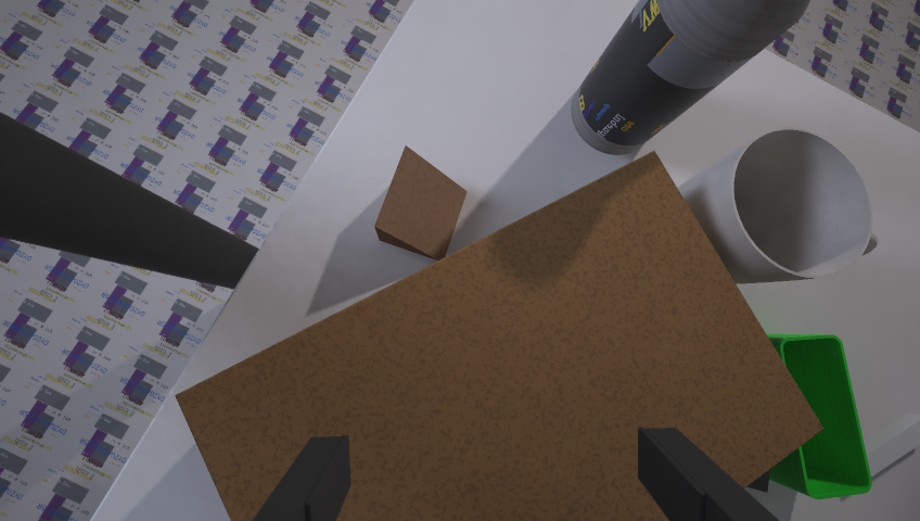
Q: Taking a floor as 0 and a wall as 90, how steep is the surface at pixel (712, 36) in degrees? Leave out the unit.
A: 90
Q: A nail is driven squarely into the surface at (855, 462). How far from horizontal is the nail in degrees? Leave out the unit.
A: 0
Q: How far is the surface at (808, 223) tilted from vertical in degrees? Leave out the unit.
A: 4
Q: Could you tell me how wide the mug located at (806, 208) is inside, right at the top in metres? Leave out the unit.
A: 0.069
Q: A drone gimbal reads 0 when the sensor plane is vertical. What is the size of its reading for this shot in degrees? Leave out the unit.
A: 78
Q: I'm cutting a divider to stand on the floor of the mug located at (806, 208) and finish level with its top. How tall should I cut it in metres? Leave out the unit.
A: 0.087
